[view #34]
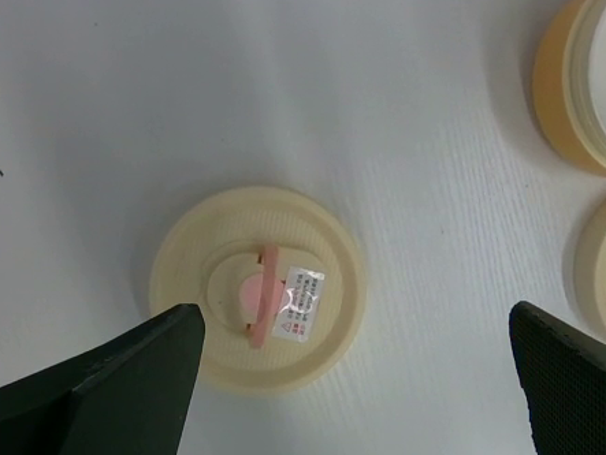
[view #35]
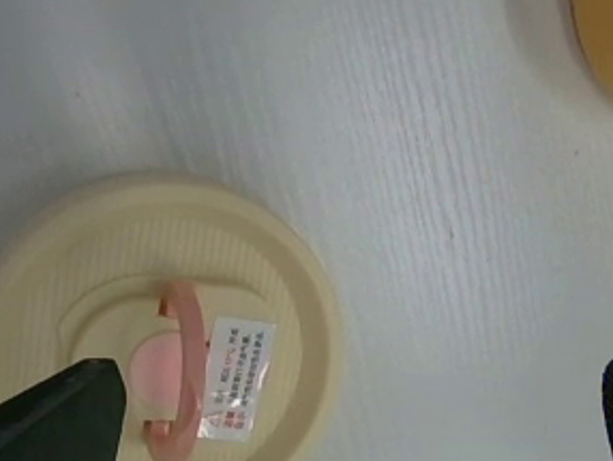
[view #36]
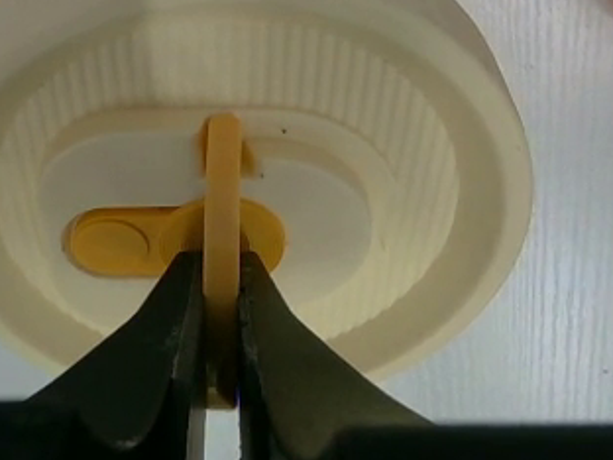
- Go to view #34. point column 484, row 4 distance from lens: 294 mm
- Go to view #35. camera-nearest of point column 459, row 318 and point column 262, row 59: point column 262, row 59
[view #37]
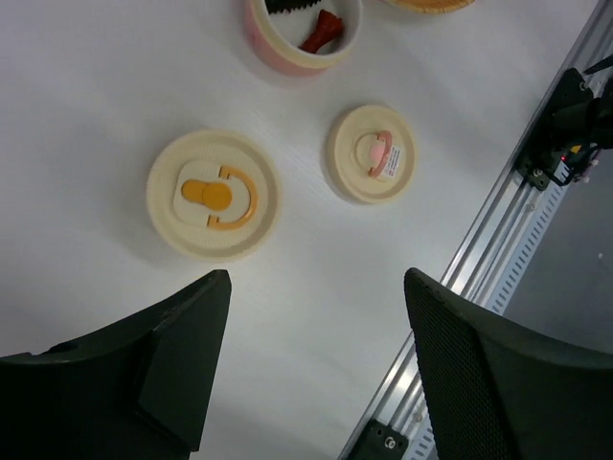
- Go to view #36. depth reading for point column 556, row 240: 283 mm
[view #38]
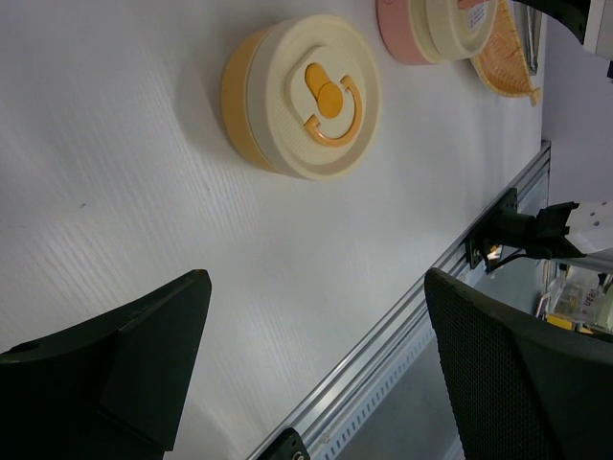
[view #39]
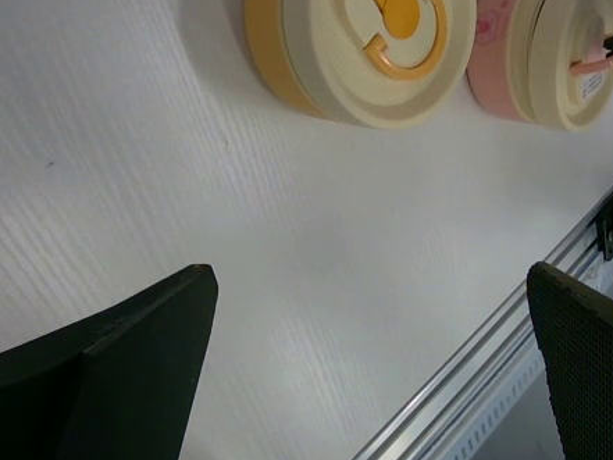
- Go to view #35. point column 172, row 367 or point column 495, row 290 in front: point column 172, row 367
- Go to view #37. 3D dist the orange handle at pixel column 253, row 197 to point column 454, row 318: 258 mm
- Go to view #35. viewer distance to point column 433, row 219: 292 mm
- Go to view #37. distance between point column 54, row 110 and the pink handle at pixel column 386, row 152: 326 mm
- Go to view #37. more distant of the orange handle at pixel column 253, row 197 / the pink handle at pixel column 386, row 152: the pink handle
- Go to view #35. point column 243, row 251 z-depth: 259 mm
